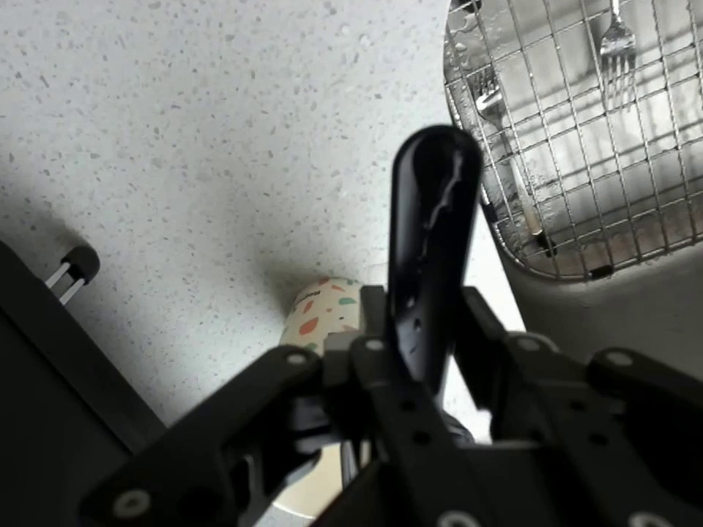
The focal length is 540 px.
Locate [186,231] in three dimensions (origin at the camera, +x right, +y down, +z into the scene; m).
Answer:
(-0.096, -0.019, 0.307)

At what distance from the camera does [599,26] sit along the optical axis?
1.554 ft

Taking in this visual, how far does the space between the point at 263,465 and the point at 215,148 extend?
214 mm

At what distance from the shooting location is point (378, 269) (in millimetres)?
323

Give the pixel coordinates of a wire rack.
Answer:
(616, 147)

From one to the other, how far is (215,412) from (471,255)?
0.241m

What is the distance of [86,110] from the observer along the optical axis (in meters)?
0.273

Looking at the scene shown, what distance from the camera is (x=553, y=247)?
56.7cm

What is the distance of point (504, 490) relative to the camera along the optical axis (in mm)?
87

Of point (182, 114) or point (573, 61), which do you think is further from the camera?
point (573, 61)

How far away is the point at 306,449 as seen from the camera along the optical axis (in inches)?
4.75

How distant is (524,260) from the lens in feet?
1.880

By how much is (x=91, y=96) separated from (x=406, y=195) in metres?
0.216

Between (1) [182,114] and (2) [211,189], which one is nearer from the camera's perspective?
(1) [182,114]

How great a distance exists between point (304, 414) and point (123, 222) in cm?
23.0

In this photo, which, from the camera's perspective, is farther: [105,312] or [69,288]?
[105,312]

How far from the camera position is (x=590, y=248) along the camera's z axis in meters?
0.576

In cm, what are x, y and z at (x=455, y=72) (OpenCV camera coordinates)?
(9.2, -17.1, 48.7)

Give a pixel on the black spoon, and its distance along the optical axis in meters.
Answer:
(435, 211), 0.130 meters
